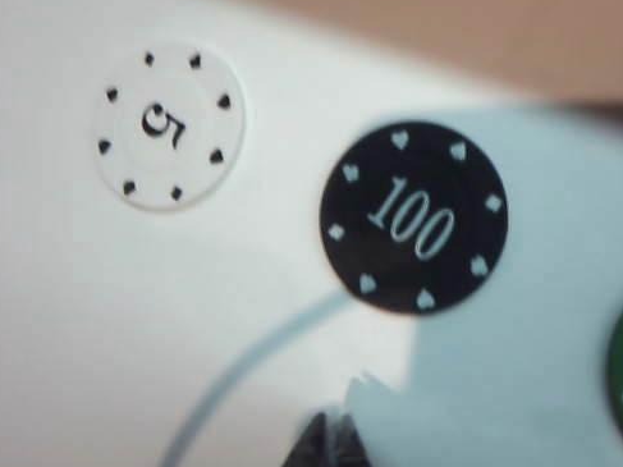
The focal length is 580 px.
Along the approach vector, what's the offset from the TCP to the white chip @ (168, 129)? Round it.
That'd be 6 cm.
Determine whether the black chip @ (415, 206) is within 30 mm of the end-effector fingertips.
nope
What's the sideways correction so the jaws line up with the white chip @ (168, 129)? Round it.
Best guess: 4 cm left.
